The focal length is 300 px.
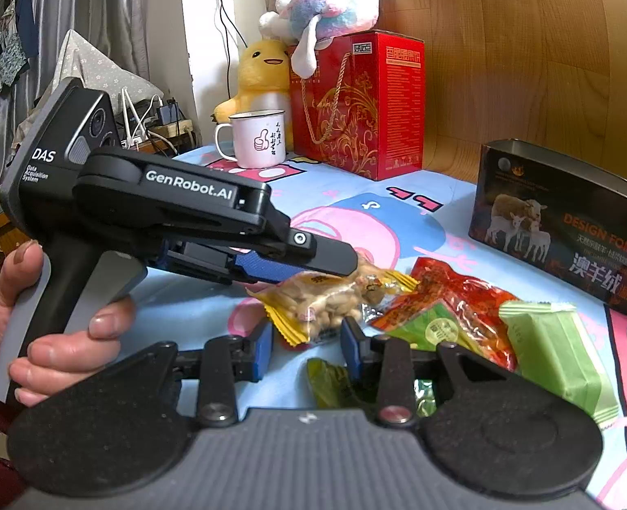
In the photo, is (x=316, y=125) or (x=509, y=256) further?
(x=316, y=125)

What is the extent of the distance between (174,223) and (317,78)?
1.248ft

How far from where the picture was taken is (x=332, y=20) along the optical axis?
32.1cm

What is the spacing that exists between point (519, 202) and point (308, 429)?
232mm

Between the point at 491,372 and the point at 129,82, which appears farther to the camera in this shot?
the point at 129,82

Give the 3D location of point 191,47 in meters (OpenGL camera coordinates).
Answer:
(-0.303, 0.520, -0.588)

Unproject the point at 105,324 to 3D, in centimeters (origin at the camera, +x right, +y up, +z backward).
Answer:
(-9.6, -3.3, -11.4)

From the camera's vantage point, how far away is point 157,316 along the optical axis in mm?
188

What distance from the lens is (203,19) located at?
56.4 centimetres

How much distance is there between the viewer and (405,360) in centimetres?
7.9

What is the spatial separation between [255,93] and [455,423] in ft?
1.753

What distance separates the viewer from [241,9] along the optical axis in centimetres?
57.9

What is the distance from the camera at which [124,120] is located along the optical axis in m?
0.628

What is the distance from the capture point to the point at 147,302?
20.1cm

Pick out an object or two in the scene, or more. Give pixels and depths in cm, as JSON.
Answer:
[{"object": "small green packet", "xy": [329, 382], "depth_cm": 13.2}, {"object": "white enamel mug", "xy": [258, 139], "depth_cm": 42.7}, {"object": "yellow plush duck", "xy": [263, 72], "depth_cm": 43.7}, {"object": "green wrapped snack", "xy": [557, 349], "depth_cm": 10.9}, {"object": "red gift box", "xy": [353, 104], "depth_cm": 36.2}, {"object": "red snack pouch", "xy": [456, 292], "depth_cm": 16.8}]

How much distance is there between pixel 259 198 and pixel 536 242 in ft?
0.712

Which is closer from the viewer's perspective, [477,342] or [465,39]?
[477,342]

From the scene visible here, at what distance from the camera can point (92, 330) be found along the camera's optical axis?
0.110 m
